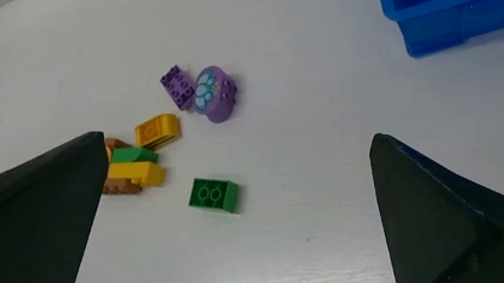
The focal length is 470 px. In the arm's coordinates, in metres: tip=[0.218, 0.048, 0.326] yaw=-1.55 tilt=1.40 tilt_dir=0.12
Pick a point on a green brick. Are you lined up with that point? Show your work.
Green brick: pixel (211, 195)
Where the gripper would land if lowered straight down: (432, 265)
Gap right in the image: about -0.209 m
Gap up in the image: about 0.080 m
Image right, in the arm's axes = (cos(yaw), sin(yaw)) = (cos(-1.55), sin(-1.55)) = (0.021, -1.000)
Image up, in the arm's axes = (-sin(yaw), cos(yaw)) = (1.000, 0.021)
Move = gap right * image right + gap up * image up = -0.209 * (0.021, -1.000) + 0.080 * (1.000, 0.021) = (0.076, 0.211) m
New position = tip + move = (0.218, 0.048) + (0.076, 0.211) = (0.294, 0.259) m
Length of the move = sqrt(0.076^2 + 0.211^2) = 0.224 m
Lined up (within 0.02 m)? 0.224 >= 0.02, so no
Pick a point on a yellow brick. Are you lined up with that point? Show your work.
Yellow brick: pixel (145, 175)
Where the gripper would land if lowered straight down: (432, 265)
Gap right in the image: about -0.297 m
Gap up in the image: about 0.113 m
Image right, in the arm's axes = (cos(yaw), sin(yaw)) = (cos(-1.55), sin(-1.55)) = (0.021, -1.000)
Image up, in the arm's axes = (-sin(yaw), cos(yaw)) = (1.000, 0.021)
Move = gap right * image right + gap up * image up = -0.297 * (0.021, -1.000) + 0.113 * (1.000, 0.021) = (0.107, 0.299) m
New position = tip + move = (0.218, 0.048) + (0.107, 0.299) = (0.325, 0.347) m
Length of the move = sqrt(0.107^2 + 0.299^2) = 0.318 m
Lined up (within 0.02 m)? 0.318 >= 0.02, so no
